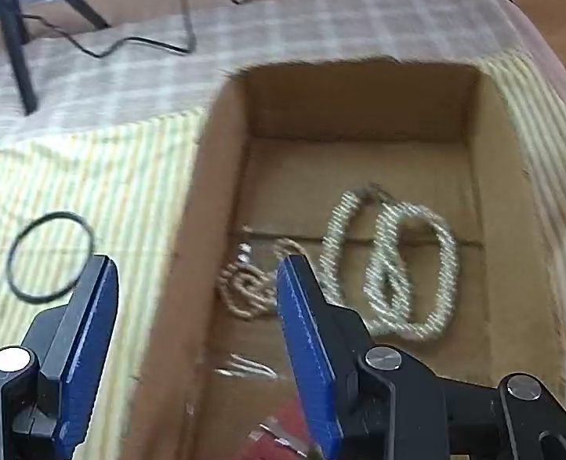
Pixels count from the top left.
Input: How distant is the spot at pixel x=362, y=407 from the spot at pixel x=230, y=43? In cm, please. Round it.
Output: 39
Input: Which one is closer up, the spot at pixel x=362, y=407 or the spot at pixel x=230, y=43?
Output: spot at pixel x=362, y=407
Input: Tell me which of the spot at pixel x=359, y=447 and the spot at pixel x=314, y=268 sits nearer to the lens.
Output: spot at pixel x=359, y=447
